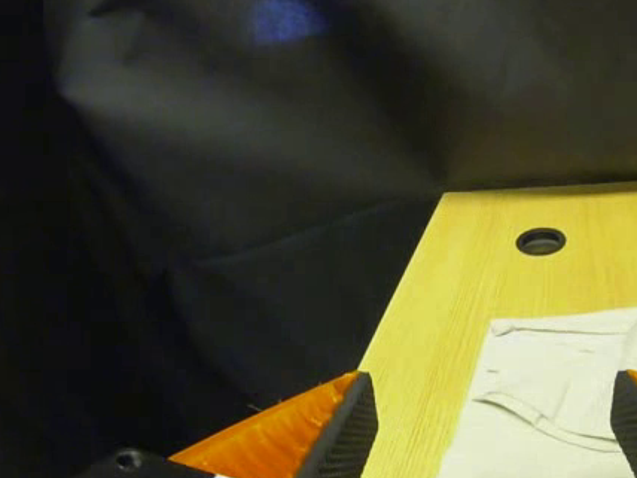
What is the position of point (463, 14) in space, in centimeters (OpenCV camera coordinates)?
(13.6, -26.3, 42.3)

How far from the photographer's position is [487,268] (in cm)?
45.1

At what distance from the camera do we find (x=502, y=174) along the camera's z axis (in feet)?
1.813

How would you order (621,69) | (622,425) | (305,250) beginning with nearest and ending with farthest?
(622,425) < (621,69) < (305,250)

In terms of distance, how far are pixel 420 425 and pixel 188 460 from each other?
0.236 meters

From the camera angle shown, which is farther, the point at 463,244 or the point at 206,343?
the point at 206,343

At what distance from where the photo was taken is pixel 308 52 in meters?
0.499

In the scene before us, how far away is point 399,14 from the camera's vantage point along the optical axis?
0.444 metres

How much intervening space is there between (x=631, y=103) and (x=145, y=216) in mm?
624

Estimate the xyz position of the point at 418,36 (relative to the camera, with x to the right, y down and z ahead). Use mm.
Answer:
(96, -244, 457)

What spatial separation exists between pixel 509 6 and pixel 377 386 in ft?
1.389

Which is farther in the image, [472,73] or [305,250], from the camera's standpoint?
[305,250]

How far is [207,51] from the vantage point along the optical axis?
1.679ft

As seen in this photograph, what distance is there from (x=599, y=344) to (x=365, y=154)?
1.234ft

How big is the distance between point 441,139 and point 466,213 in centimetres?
11.1

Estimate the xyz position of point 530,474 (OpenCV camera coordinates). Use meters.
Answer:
(0.105, 0.161, 0.227)

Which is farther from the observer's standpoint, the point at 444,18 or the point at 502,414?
the point at 444,18

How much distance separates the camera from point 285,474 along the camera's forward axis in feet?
0.320

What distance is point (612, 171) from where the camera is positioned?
1.613 feet

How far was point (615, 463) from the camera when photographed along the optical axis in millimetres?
204

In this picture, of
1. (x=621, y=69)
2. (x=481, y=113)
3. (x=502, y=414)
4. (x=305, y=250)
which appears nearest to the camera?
(x=502, y=414)

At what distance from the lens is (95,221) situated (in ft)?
1.891

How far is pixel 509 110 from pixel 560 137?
0.239ft
